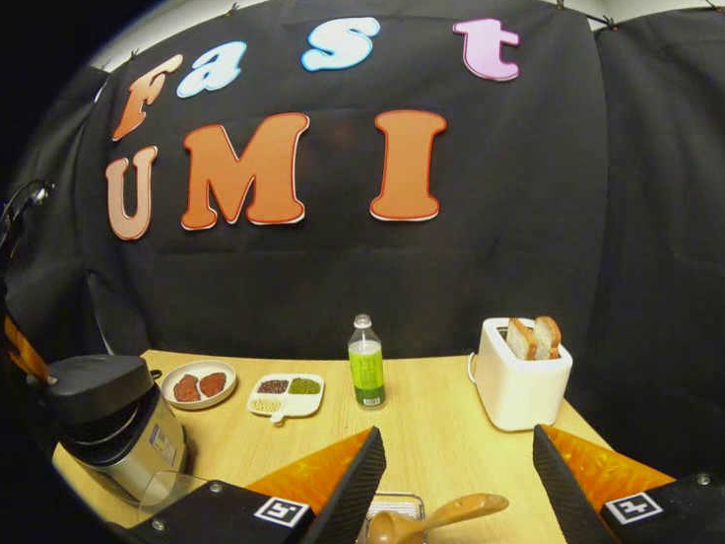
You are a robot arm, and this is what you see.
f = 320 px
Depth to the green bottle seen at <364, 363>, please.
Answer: Approx. 52.0 cm
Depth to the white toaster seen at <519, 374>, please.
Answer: Approx. 39.1 cm
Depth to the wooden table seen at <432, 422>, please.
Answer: Approx. 48.6 cm
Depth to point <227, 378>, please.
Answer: Approx. 65.6 cm
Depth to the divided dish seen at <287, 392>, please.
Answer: Approx. 60.5 cm
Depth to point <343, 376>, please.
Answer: Approx. 68.3 cm
